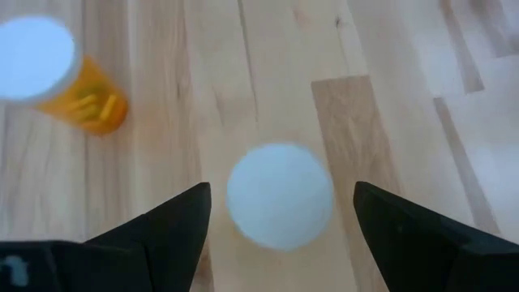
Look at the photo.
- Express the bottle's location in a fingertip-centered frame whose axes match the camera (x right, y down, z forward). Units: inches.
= (-4.2, -2.0, 0.4)
